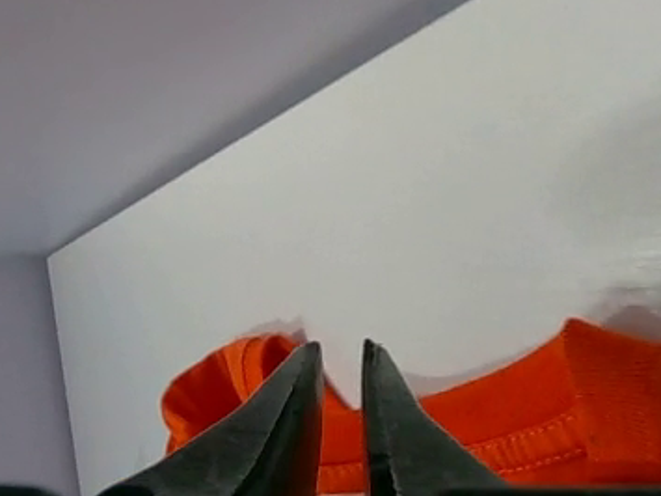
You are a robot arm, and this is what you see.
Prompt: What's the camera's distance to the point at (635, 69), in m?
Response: Looks like 0.143 m.

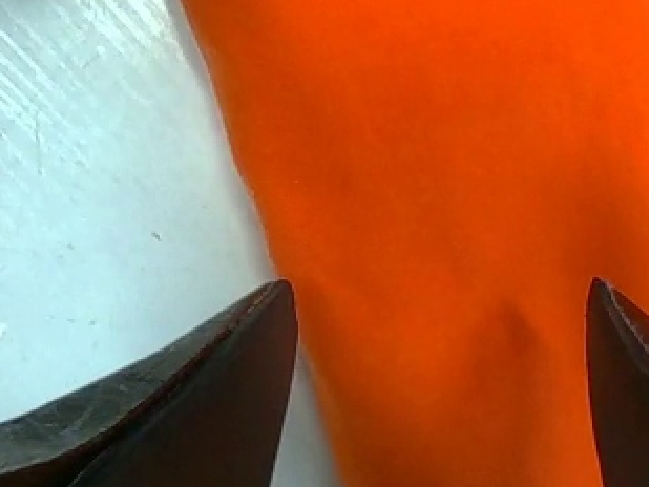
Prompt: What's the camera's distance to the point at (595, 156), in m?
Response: Looks like 0.170 m.

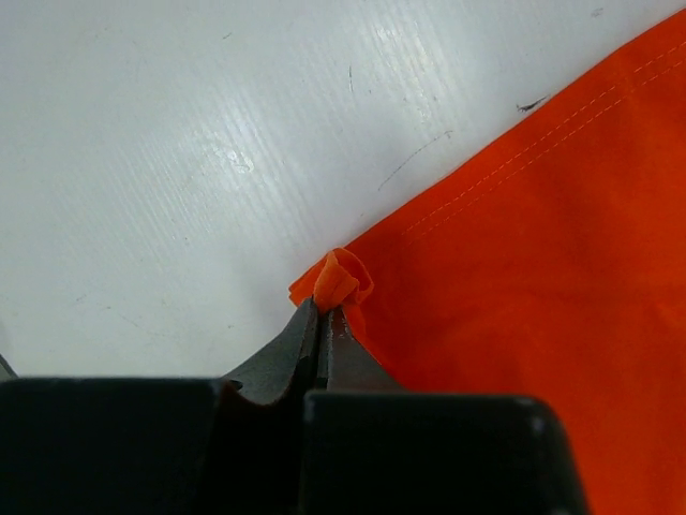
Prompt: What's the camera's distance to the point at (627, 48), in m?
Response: Looks like 0.165 m.

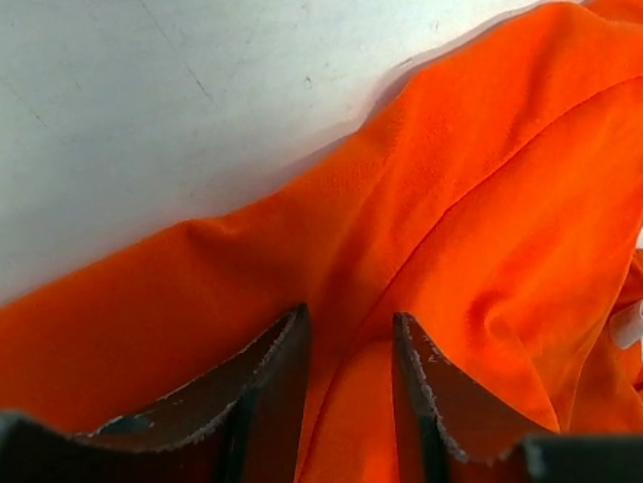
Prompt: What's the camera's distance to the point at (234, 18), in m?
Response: Looks like 0.123 m.

